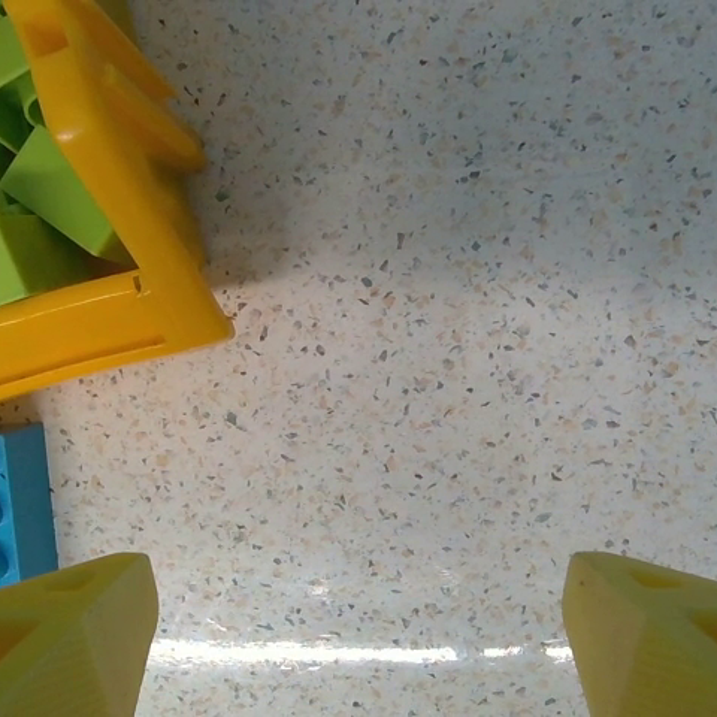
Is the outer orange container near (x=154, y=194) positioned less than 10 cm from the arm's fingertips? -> yes
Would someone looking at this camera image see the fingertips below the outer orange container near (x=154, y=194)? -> yes
